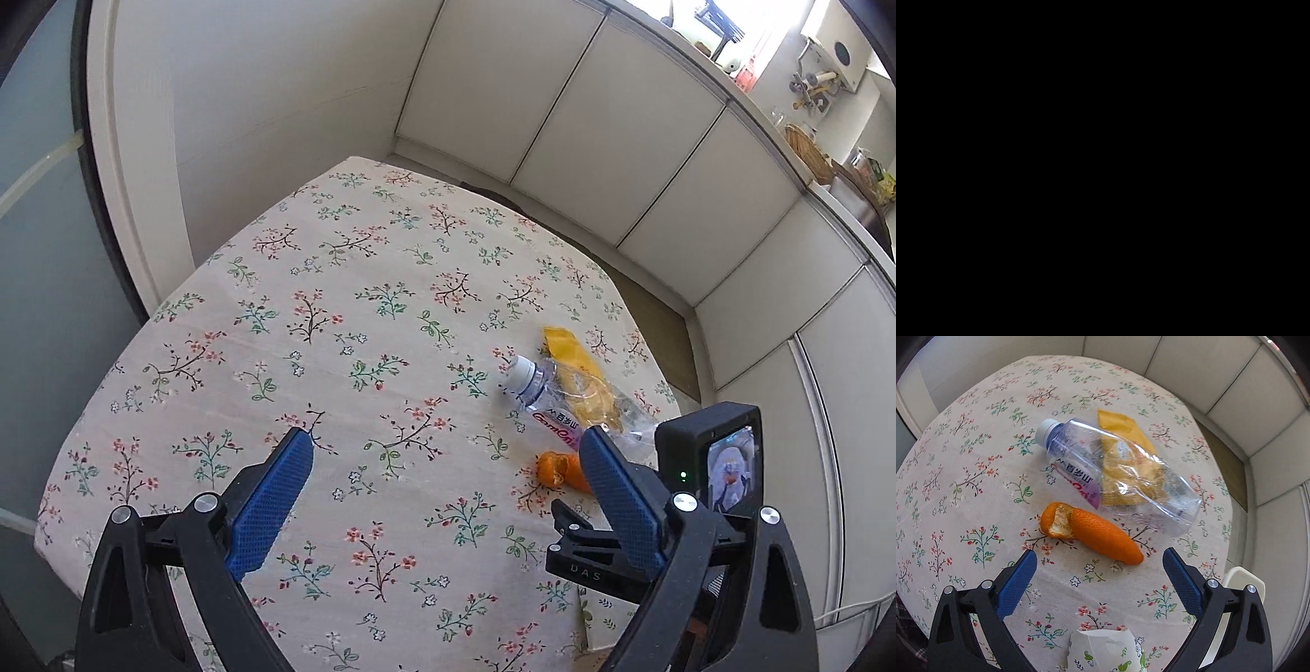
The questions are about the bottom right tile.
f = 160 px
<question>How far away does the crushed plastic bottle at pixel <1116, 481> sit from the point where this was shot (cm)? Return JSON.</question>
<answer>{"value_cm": 15.0}</answer>
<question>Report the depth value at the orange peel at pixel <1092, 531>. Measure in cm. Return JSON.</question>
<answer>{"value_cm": 13.1}</answer>
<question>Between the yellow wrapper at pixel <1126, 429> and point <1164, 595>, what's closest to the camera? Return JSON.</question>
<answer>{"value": "point <1164, 595>"}</answer>
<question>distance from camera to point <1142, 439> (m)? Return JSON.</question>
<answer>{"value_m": 0.195}</answer>
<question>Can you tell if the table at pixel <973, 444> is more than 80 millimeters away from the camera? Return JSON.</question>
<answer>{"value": true}</answer>
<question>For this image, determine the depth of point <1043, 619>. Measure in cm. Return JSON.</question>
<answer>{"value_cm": 11.8}</answer>
